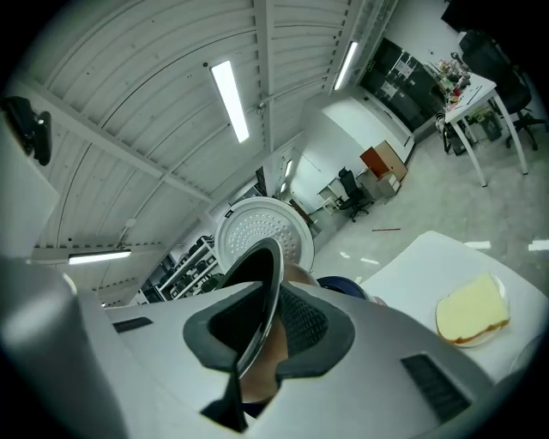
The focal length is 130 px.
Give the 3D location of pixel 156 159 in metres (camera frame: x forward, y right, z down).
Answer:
(1.361, -1.615, -0.818)

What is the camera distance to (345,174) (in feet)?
8.842

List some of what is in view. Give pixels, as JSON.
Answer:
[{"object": "small dish", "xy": [502, 291]}]

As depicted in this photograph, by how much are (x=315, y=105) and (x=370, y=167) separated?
1880 millimetres

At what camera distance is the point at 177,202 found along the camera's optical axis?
2403 mm

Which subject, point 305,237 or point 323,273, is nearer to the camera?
point 305,237

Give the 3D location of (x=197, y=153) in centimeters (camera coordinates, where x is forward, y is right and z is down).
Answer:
(188.7, -125.6, -107.5)

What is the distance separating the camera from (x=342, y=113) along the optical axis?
231.9cm

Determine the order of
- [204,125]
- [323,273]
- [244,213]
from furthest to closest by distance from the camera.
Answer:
[323,273] > [204,125] > [244,213]

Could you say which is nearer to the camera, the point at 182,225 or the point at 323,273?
the point at 323,273

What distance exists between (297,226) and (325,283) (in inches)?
5.48

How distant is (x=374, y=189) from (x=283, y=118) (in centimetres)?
256.5

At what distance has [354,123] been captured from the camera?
228.7cm

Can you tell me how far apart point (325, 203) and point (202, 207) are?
3.429m

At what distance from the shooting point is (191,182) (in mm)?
2314

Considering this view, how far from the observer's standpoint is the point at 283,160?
432.8cm

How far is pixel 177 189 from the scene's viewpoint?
2143 millimetres

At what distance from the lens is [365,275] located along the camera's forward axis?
1.227 meters
